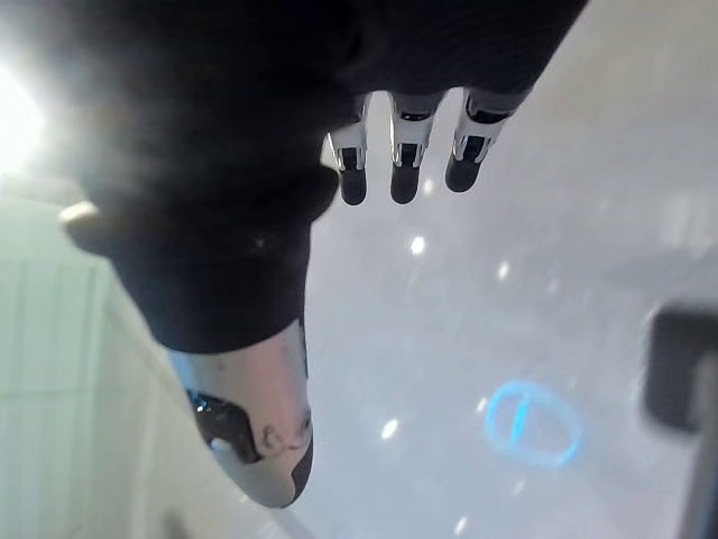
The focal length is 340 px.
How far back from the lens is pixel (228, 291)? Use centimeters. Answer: 5.6
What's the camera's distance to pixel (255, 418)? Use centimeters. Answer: 6.9
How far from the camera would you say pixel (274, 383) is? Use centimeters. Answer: 7.3
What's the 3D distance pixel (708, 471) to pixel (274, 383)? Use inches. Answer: 7.2
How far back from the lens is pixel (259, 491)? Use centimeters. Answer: 8.2
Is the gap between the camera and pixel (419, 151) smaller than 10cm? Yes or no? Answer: no
